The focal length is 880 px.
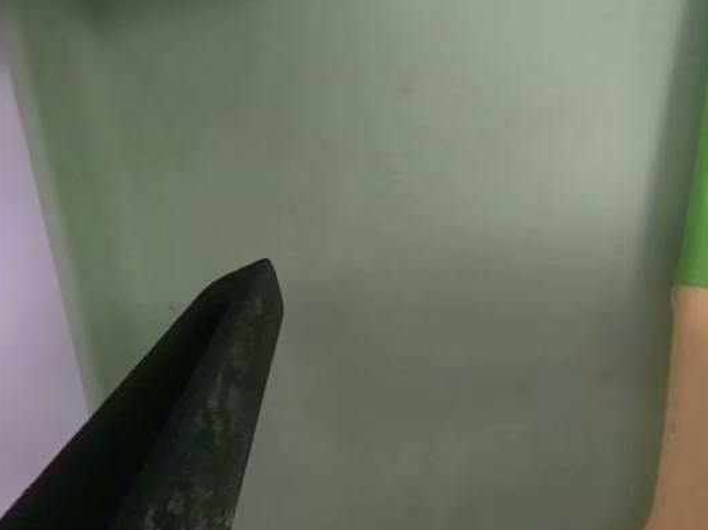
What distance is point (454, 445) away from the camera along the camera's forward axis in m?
0.148

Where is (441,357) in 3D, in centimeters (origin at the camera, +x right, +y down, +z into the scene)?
(1.5, 1.6, 14.8)

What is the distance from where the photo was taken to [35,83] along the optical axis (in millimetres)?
160

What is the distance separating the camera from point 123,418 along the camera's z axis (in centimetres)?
9.4

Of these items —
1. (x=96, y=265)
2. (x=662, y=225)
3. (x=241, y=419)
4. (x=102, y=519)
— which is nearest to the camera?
(x=102, y=519)

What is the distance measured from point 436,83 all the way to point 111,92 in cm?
5.6

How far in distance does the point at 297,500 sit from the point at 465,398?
3.5 centimetres

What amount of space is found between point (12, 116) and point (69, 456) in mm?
97

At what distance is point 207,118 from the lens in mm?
158

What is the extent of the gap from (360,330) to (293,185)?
0.027 m

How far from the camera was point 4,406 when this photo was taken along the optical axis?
17.1 centimetres

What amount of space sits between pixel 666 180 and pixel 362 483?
2.88 inches

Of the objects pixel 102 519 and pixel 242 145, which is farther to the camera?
pixel 242 145

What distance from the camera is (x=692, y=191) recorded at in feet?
0.425

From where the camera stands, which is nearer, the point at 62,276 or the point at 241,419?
the point at 241,419

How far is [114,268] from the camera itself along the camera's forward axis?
0.161 m

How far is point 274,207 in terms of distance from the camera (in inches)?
6.11

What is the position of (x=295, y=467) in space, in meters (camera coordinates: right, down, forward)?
(-0.010, 0.035, 0.155)

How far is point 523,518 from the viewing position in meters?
0.145

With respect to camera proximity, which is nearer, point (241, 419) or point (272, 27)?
point (241, 419)

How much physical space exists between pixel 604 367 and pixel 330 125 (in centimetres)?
6.2

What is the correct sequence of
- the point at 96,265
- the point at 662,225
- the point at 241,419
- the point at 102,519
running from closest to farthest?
the point at 102,519
the point at 241,419
the point at 662,225
the point at 96,265

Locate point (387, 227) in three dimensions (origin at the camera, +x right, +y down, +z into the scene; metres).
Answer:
(0.006, -0.006, 0.150)
